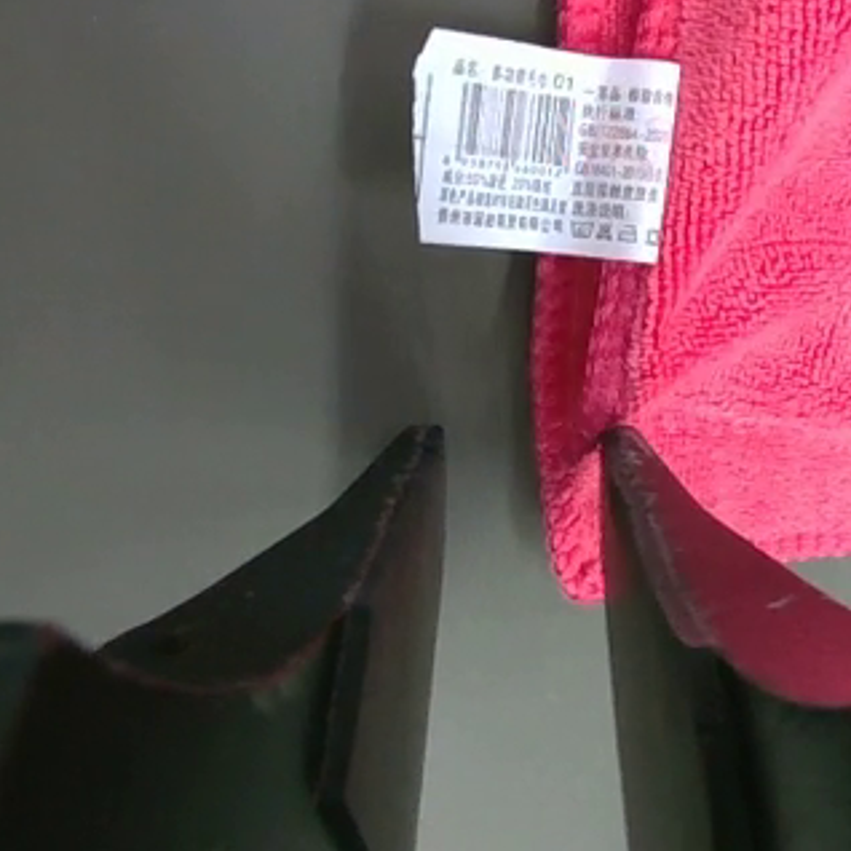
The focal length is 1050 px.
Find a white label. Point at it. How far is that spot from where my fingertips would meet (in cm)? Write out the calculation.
Where the fingertips would meet: pixel (518, 452), depth ≈ 14.9 cm
White label: pixel (547, 143), depth ≈ 13.2 cm
Ahead = object depth - fingertip depth = 13.2 - 14.9 = -1.7 cm
Right of the fingertips ≈ 0.4 cm
Down from the fingertips ≈ -4.1 cm
Distance = √(ahead² + right² + down²) = √((-1.7)² + 0.4² + (-4.1)²) = 4.5 cm
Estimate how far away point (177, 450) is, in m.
0.142
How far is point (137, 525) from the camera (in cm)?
14.4
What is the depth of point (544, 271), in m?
0.144
